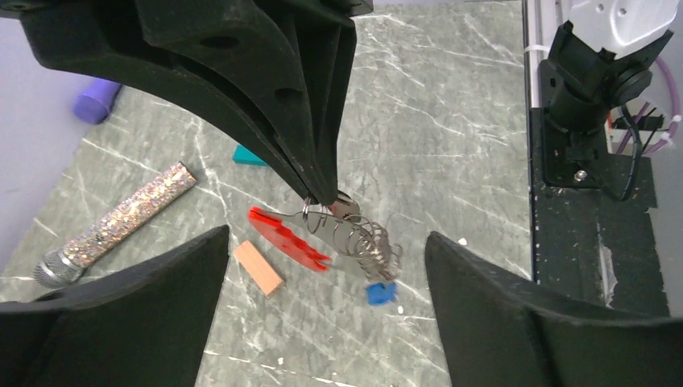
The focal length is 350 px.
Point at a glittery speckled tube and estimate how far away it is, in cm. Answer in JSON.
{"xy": [88, 246], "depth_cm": 45.0}
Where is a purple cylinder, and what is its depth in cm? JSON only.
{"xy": [93, 105], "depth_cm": 58.3}
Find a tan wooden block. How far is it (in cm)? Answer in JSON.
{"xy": [259, 269], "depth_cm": 41.7}
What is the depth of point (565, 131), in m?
0.42
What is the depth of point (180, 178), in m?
0.48
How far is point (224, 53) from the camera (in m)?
0.07
